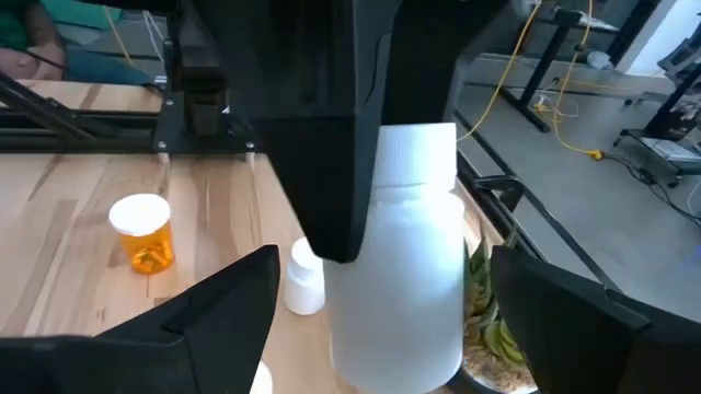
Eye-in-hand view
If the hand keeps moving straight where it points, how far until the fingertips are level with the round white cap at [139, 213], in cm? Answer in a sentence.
Looking down the gripper's axis, the fingertips are behind the round white cap at [139, 213] by 18.1 cm.
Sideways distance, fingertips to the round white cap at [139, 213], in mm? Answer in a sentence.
The side-to-side move that centers the gripper on the round white cap at [139, 213] is 198 mm left.
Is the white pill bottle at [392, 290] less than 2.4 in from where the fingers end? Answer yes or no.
yes
